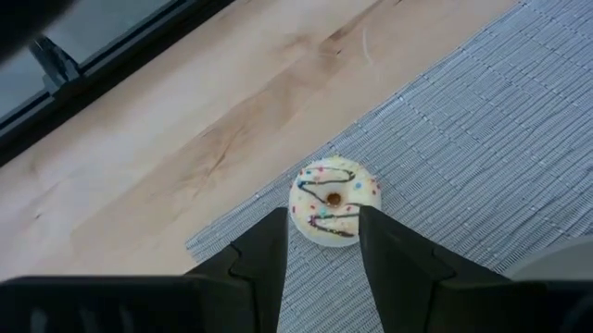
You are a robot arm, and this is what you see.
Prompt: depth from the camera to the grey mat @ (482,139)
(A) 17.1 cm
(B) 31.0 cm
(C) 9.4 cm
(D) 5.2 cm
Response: (A) 17.1 cm

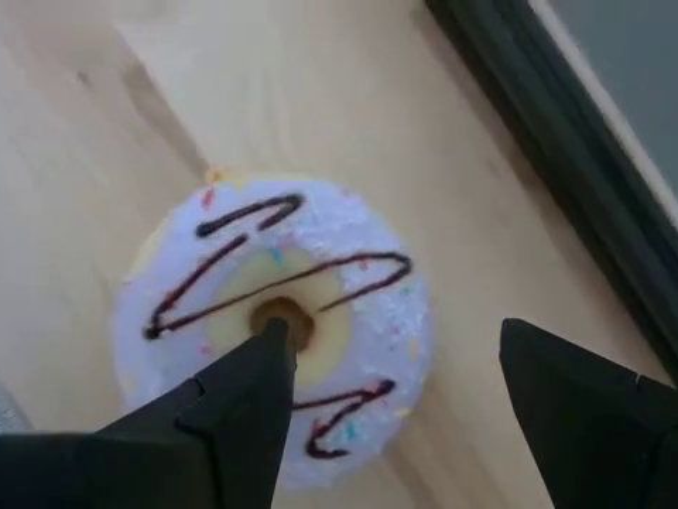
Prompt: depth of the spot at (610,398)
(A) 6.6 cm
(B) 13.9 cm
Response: (A) 6.6 cm

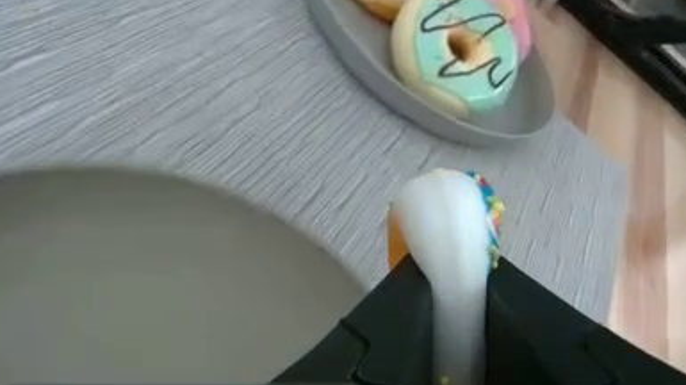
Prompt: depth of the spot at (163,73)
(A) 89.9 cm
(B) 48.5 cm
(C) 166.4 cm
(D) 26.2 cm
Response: (D) 26.2 cm

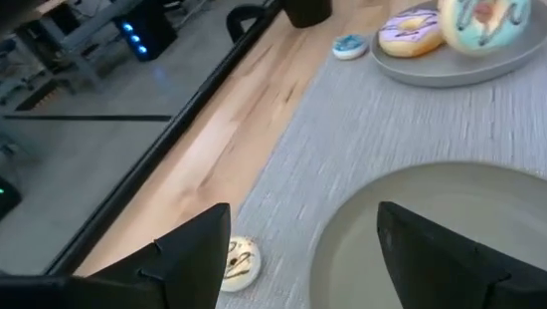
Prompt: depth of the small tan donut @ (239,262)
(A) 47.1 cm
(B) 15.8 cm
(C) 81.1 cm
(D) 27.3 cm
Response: (D) 27.3 cm

